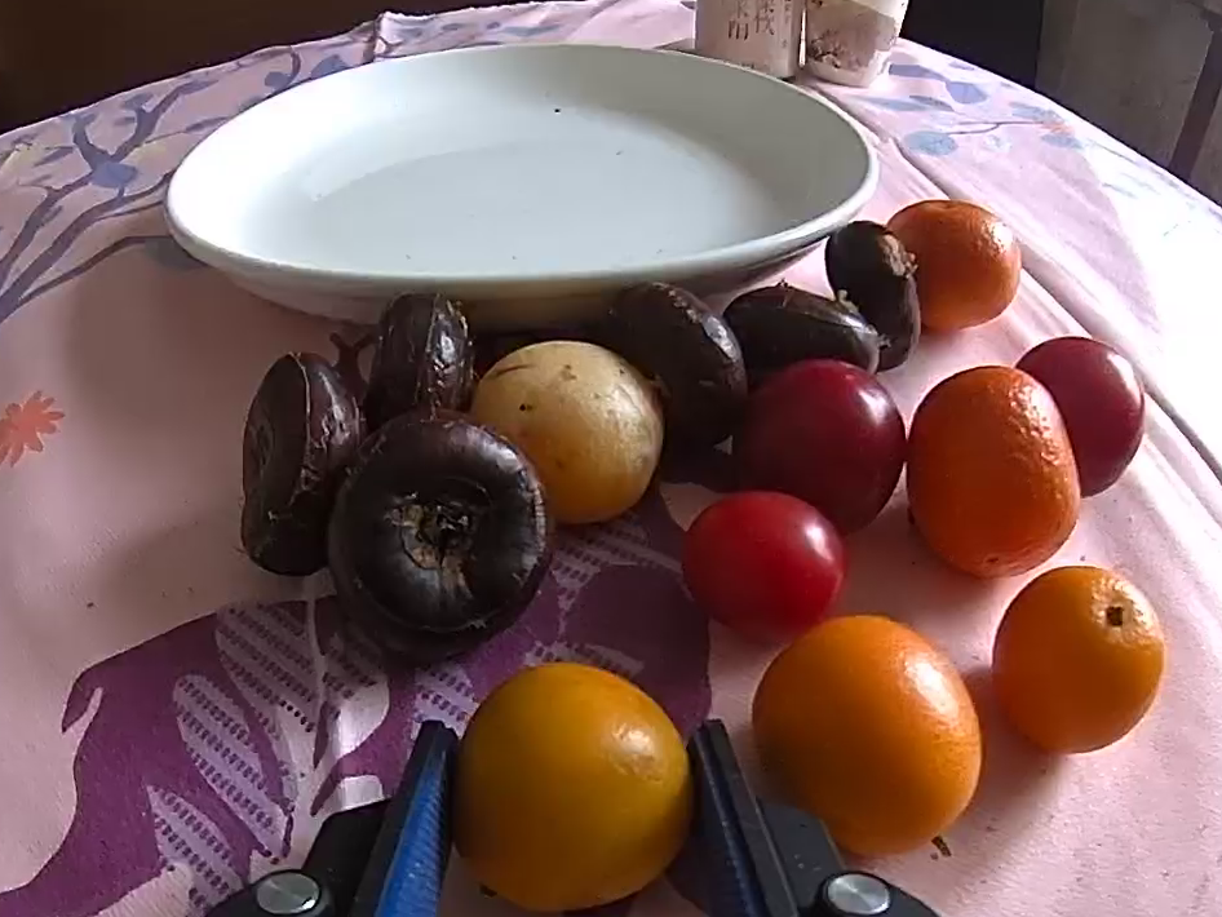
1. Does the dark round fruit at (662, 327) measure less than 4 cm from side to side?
Yes
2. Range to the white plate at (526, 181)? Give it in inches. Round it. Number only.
11
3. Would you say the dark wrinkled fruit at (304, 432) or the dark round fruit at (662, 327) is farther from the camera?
dark round fruit
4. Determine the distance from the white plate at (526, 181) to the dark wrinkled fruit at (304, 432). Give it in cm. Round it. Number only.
18
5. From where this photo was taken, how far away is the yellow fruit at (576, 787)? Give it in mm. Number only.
103
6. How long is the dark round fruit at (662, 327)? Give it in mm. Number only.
40
